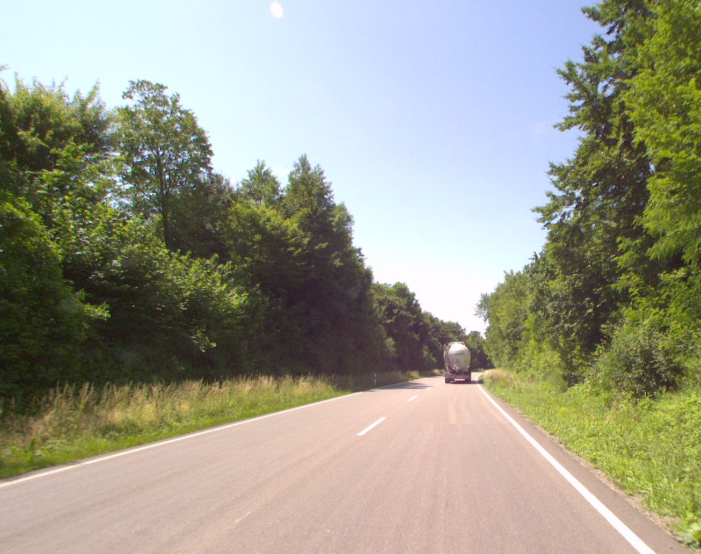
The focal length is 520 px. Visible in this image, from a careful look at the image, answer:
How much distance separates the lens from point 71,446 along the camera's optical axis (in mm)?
10540

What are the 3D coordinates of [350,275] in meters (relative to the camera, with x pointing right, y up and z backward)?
(0.32, 0.05, -46.05)

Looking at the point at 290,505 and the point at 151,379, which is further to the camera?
the point at 151,379

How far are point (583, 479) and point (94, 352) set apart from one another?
17.0 meters

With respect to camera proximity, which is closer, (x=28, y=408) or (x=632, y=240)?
(x=28, y=408)

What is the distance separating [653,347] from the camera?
49.3ft

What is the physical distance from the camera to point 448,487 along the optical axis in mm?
6198

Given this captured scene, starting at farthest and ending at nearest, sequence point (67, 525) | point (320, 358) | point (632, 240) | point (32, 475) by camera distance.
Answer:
point (320, 358) > point (632, 240) > point (32, 475) > point (67, 525)

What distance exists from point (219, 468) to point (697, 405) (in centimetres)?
1071

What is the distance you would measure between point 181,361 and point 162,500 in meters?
19.0

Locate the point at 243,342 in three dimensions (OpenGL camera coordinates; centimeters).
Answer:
(-588, -387, -3153)

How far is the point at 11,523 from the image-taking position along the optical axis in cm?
561

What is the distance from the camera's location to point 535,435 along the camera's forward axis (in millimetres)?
10594

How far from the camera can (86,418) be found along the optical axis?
11.9 meters

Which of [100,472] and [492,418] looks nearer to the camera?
[100,472]

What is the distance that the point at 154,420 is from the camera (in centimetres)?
1365

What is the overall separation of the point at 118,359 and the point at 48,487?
13.7 meters

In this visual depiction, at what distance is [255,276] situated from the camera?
3681cm

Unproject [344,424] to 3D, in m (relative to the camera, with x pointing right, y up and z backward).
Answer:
(-0.10, -3.97, -14.02)

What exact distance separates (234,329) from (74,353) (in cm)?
1188

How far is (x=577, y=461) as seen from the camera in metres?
7.71

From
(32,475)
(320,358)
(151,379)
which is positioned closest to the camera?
(32,475)

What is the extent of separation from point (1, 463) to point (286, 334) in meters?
27.5
